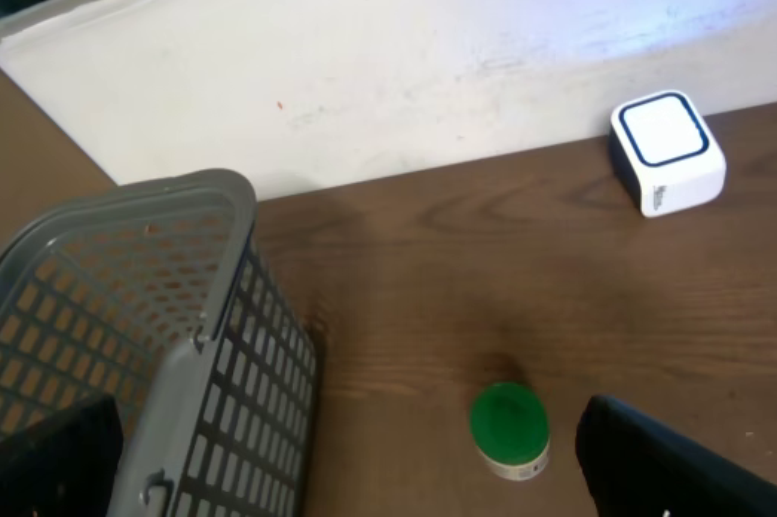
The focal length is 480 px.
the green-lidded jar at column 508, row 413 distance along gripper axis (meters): 0.241
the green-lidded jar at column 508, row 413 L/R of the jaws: right
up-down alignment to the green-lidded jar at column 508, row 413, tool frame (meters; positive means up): -0.238
